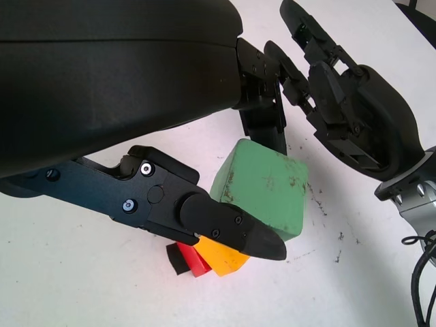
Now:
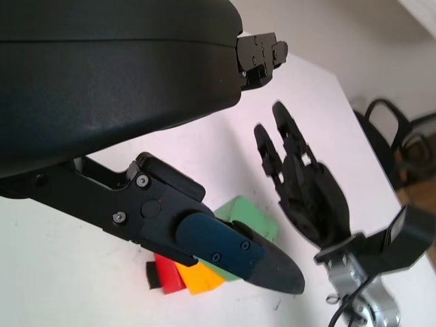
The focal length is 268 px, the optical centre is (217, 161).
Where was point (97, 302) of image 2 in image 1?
[120, 302]
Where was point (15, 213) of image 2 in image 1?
[6, 231]
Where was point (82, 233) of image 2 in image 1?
[85, 233]
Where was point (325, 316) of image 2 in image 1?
[401, 255]
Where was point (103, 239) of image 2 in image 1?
[111, 233]
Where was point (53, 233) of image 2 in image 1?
[53, 241]
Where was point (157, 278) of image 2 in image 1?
[182, 261]
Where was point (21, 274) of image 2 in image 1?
[30, 292]
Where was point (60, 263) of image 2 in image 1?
[70, 271]
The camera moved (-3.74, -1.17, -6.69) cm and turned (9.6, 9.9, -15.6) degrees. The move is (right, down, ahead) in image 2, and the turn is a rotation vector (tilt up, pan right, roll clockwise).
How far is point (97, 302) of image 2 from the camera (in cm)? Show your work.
Match in image 1: (120, 302)
Lens distortion: small
With the camera's turn undone = (120, 302) rotated by (-9.6, -9.9, 15.6) degrees = (-1, 337)
Parallax in x = -1 - 97 = -98 px
Pixels from centre = -1 - 217 = -218 px
Depth = (focal length · move right - pixels from centre · move ahead) / parallax = (268 · (-3.74) - (-218) · (-6.69)) / (-98) = (-1002.32 - 1458.42) / (-98) = -2460.74 / (-98) = 25.1 cm
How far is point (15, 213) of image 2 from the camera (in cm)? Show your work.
Match in image 1: (6, 231)
Lens distortion: small
With the camera's turn undone = (6, 231) rotated by (-9.6, -9.9, 15.6) degrees = (-116, 217)
Parallax in x = -116 - 15 = -131 px
Pixels from centre = -116 - 217 = -333 px
Depth = (focal length · move right - pixels from centre · move ahead) / parallax = (268 · (-3.74) - (-333) · (-6.69)) / (-131) = (-1002.32 - 2227.77) / (-131) = -3230.09 / (-131) = 24.7 cm
